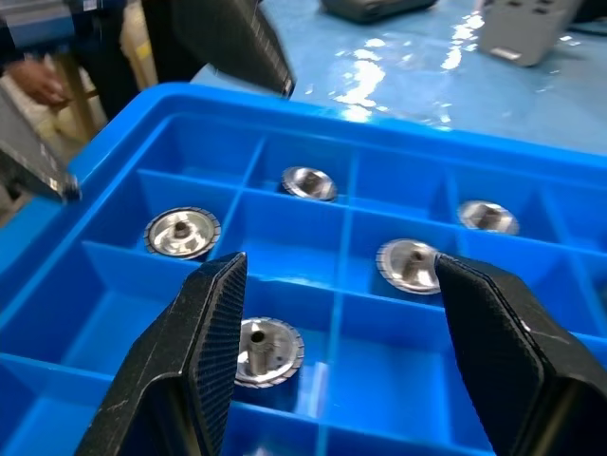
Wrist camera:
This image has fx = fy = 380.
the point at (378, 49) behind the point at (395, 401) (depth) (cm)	28.1
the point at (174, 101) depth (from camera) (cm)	19.1
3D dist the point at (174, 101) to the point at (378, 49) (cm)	31.1
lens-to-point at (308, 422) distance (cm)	10.6
